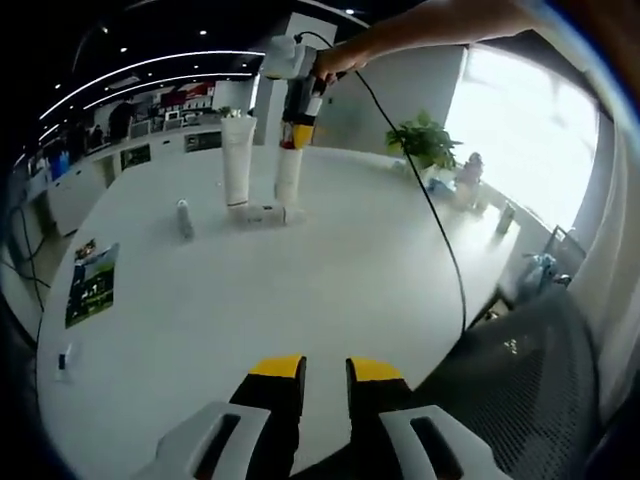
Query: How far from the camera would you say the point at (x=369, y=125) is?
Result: About 239.5 cm from the camera.
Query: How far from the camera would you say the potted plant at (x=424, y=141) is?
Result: About 79.4 cm from the camera.
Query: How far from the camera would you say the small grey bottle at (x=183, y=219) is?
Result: About 29.6 cm from the camera.
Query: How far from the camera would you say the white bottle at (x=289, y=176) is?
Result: About 36.0 cm from the camera.
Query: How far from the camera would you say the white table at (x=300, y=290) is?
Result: About 26.5 cm from the camera.
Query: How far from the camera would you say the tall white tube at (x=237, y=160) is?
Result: About 29.4 cm from the camera.
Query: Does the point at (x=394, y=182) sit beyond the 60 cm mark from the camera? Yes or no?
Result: yes
